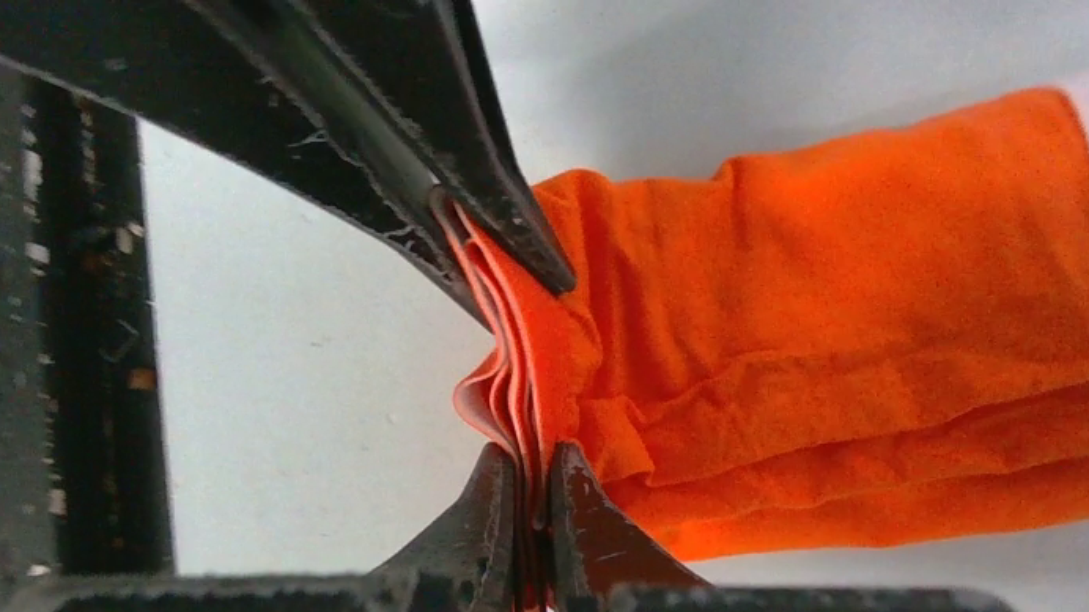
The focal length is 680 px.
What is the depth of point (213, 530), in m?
0.199
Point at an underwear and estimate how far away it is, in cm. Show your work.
Pixel: (842, 299)
Endpoints: (807, 146), (854, 546)
Span in pixels = sqrt((854 - 807)^2 + (546 - 146)^2) = 403 px
Real span ≈ 10.5 cm
Depth = focal length * real span / span in pixels = 680 * 10.5 / 403 = 17.7 cm
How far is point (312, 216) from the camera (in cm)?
20.2
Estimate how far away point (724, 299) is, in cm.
17.2
